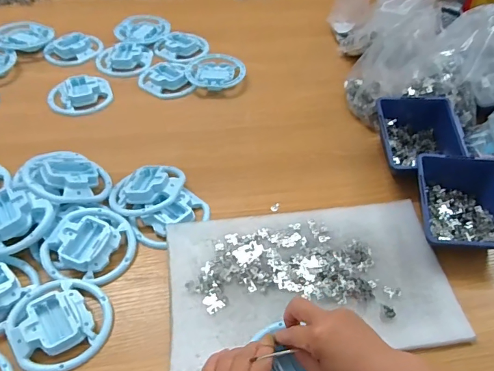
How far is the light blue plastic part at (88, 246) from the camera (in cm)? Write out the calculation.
Opposite edges: (39, 247), (137, 247)
True size ≈ 12.0 cm
Size in pixels = 137 − 39 = 98 px
Focal length ≈ 410 px
Distance from the camera = focal length × true size / size in pixels = 410 × 12.0 / 98 = 50.2 cm
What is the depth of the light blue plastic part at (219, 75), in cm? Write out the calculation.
Opposite edges: (186, 72), (246, 72)
True size ≈ 10.8 cm
Size in pixels = 246 − 186 = 60 px
Distance from the camera = focal length × true size / size in pixels = 410 × 10.8 / 60 = 73.8 cm
